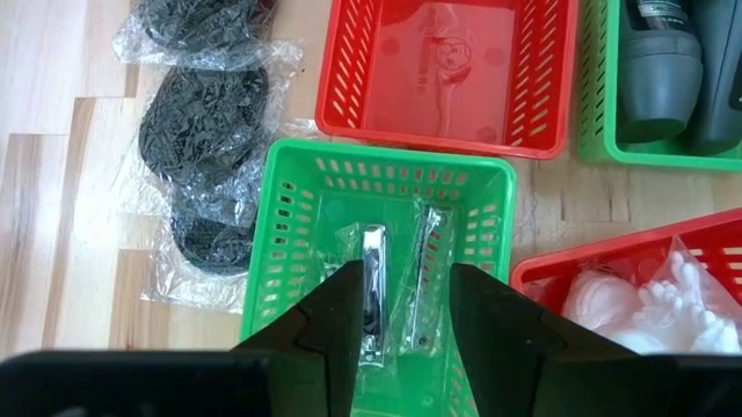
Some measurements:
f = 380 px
<question>How much should the hand move in the plane perpendicular to the gripper's axis to point right at the red basket near <446, 77>, in cm?</question>
<answer>right: 3.6 cm and up: 5.1 cm</answer>
<question>Ignoring left-right and up-down, how far ahead of the fingers along the gripper's axis is the green basket near <336, 185>, in cm?</question>
<answer>11.0 cm</answer>
<question>From the jaws, how far left or right is the green basket near <336, 185>, in cm?</question>
<answer>left: 3.0 cm</answer>
<question>What is the depth value of the red basket near <446, 77>, in cm?</question>
<answer>23.0 cm</answer>
